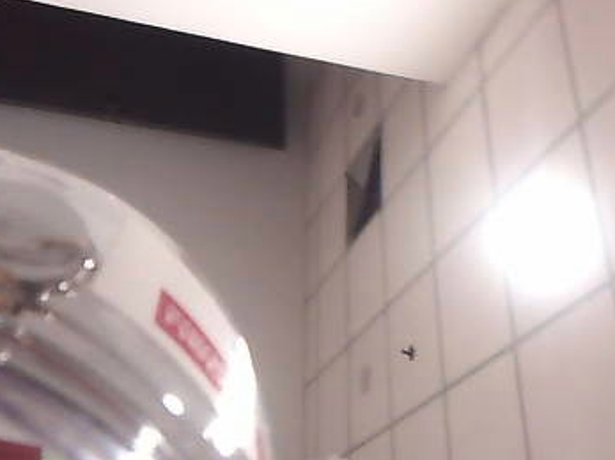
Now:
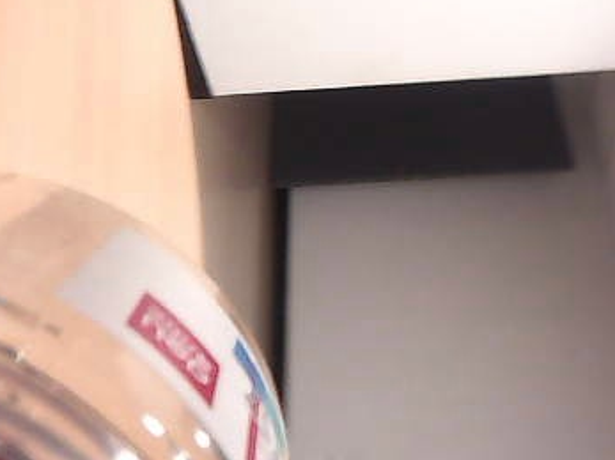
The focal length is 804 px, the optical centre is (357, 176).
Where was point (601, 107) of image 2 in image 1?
[322, 96]
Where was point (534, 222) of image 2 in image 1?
[234, 189]
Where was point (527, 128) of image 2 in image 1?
[249, 98]
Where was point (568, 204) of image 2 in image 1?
[270, 180]
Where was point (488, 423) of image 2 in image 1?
hidden
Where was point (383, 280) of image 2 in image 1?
hidden
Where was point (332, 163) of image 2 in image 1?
[37, 82]
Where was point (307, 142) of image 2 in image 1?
[13, 52]
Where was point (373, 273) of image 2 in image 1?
hidden
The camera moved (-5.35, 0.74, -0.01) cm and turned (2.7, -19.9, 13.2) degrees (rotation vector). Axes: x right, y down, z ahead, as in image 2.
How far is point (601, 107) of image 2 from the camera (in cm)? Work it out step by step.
Same point in image 1: (322, 96)
Lens distortion: small
Without the rotation = (322, 96) rotated by (-2.7, 19.9, -13.2) degrees = (592, 109)
Shift in x = 592 − 601 = -9 px, too small to triangulate
Estimated depth ≈ 535.7 cm
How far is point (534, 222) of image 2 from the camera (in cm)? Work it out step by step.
Same point in image 1: (234, 189)
Lens distortion: small
Without the rotation = (234, 189) rotated by (-2.7, 19.9, -13.2) degrees = (525, 223)
Shift in x = 525 − 534 = -9 px, too small to triangulate
Estimated depth ≈ 534.9 cm
